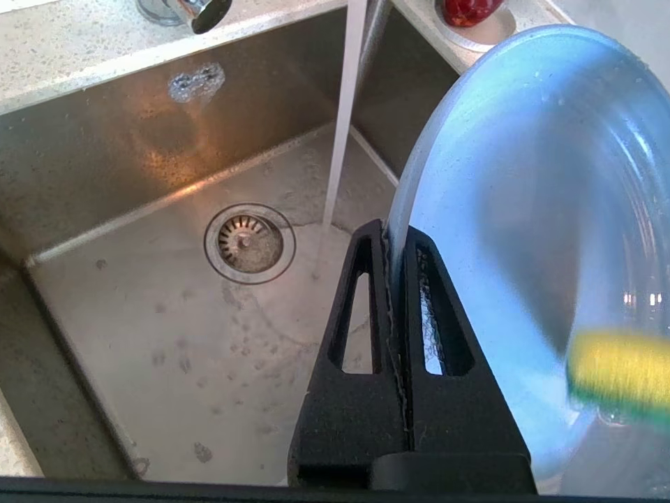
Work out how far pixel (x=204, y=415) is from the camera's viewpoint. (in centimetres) 46.7
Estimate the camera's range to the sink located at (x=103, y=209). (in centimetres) 50.8
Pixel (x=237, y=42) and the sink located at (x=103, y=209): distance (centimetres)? 23.4
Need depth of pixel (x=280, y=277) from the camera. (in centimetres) 54.9
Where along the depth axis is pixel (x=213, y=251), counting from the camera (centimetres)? 54.5
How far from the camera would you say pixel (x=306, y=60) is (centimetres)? 52.0
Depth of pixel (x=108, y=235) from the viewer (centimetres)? 52.5
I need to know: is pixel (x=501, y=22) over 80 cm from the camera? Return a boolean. false
